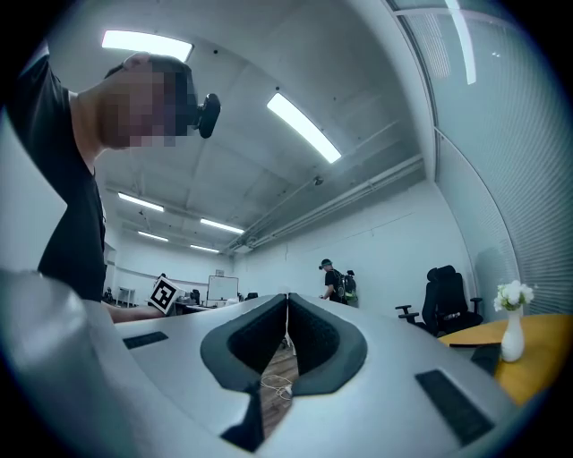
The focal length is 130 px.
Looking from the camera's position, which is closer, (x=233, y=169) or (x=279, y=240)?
(x=233, y=169)

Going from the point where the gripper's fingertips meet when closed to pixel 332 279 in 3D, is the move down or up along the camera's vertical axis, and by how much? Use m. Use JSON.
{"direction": "down", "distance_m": 0.806}

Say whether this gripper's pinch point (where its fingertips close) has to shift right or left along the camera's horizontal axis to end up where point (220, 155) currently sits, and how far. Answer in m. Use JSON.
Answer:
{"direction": "left", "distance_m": 1.447}

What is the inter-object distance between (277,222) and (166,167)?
3537mm

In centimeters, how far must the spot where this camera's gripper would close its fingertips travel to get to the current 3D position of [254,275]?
552.3

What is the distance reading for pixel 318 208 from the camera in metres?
2.78

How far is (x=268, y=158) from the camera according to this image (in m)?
2.76

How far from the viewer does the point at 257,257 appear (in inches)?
211.93

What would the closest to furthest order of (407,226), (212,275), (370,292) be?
(407,226), (370,292), (212,275)

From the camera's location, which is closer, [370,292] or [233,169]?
[370,292]

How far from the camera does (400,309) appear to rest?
1.55 metres

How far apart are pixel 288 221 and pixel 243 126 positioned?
268.4cm

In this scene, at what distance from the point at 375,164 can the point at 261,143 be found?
2346 mm

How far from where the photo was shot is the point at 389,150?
209.1 cm

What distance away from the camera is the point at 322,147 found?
1611mm

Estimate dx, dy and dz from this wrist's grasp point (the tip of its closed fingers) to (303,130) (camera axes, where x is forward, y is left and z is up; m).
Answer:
(1.302, -0.198, 1.223)

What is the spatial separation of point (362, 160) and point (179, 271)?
24.913 feet

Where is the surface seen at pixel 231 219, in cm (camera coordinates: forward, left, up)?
(466.9, 200.5, 29.6)

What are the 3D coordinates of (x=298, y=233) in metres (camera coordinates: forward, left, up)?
(3.915, -0.334, -0.152)

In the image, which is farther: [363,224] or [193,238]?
[193,238]

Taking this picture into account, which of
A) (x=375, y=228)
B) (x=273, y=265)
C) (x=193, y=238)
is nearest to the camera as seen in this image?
(x=375, y=228)

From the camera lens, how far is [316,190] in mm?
3339

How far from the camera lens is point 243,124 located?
2086mm

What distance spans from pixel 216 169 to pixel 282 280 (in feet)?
11.45

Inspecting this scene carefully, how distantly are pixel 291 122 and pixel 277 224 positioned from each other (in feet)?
10.59

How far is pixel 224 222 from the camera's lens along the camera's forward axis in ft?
15.65

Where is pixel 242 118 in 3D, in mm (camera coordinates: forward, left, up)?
(1980, 807, 1969)
